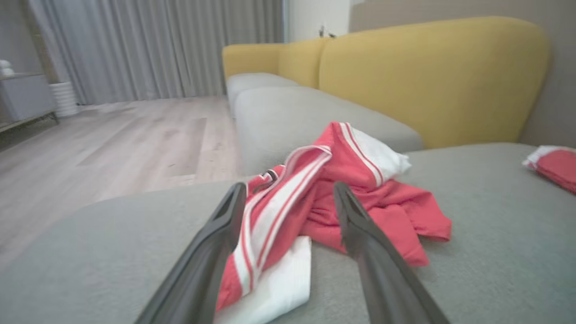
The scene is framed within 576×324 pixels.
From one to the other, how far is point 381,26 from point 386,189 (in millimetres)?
1509

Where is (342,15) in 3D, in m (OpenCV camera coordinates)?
(0.432, -1.263, 1.742)

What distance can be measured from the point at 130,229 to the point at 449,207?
0.423m

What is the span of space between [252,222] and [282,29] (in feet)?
12.352

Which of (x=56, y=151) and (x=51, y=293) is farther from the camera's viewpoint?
(x=56, y=151)

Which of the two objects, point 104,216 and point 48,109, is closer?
point 104,216

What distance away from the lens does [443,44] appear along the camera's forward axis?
2.235ft

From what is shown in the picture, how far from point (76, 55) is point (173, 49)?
1.202 meters

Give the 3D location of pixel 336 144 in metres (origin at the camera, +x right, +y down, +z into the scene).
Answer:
(0.060, -0.035, 0.277)

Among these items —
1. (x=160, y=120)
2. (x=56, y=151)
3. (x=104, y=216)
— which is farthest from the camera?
(x=160, y=120)

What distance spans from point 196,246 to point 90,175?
154.2cm

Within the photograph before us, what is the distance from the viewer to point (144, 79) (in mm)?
3044

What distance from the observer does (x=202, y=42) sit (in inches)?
120.09

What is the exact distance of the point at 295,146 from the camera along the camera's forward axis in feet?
2.062

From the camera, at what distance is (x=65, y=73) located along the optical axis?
8.637 feet

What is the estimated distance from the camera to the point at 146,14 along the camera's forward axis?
107.50 inches

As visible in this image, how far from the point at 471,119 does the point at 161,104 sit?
3.195 meters

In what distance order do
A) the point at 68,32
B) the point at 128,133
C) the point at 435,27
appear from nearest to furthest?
the point at 435,27 < the point at 128,133 < the point at 68,32

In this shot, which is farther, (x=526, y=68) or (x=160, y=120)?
(x=160, y=120)

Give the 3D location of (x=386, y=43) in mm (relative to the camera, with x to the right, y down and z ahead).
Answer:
(415, -546, 921)

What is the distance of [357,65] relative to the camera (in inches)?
43.80

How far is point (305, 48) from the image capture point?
5.758ft

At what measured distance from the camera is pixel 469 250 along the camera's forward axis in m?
0.228
